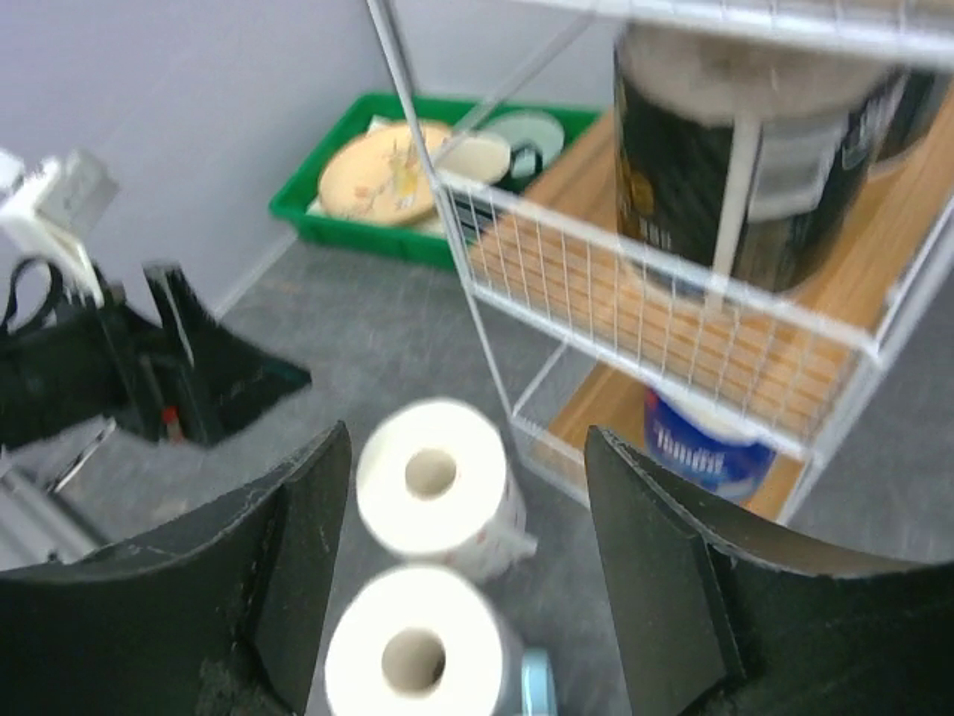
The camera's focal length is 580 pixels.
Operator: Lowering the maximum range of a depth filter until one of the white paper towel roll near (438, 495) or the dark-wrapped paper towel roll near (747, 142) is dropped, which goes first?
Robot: the white paper towel roll
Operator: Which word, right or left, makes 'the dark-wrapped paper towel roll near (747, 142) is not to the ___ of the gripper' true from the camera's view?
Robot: left
